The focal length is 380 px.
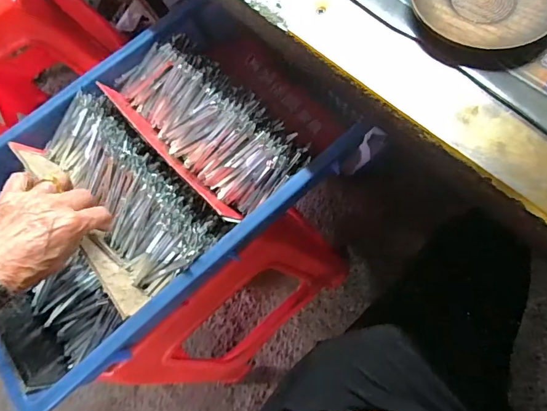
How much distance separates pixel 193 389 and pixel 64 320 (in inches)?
20.85

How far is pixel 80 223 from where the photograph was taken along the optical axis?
0.367 metres

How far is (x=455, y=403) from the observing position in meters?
0.344

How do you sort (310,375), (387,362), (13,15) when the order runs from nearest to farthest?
(387,362) < (310,375) < (13,15)

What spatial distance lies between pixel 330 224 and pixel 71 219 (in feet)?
2.028

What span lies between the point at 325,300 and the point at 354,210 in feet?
0.695

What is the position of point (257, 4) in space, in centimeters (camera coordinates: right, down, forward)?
(-1.3, -18.1, 33.3)

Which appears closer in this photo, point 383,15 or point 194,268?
point 383,15

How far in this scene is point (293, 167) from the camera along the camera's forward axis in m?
0.398

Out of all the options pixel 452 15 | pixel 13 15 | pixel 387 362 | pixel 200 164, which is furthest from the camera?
pixel 13 15

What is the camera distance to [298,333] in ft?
2.846

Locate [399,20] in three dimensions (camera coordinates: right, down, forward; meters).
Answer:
(0.105, -0.154, 0.293)

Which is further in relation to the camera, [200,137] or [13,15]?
[13,15]

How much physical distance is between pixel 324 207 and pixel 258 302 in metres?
0.267

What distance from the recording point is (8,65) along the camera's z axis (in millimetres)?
982

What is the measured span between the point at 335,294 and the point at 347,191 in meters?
0.234

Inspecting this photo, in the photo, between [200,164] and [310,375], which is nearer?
[310,375]

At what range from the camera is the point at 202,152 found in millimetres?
429

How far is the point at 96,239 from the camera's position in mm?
429

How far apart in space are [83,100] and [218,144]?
0.599 feet

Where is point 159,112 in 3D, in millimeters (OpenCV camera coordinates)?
(-136, -115, 477)

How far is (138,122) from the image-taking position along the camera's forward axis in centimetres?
46.4

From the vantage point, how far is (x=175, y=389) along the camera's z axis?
2.979 feet
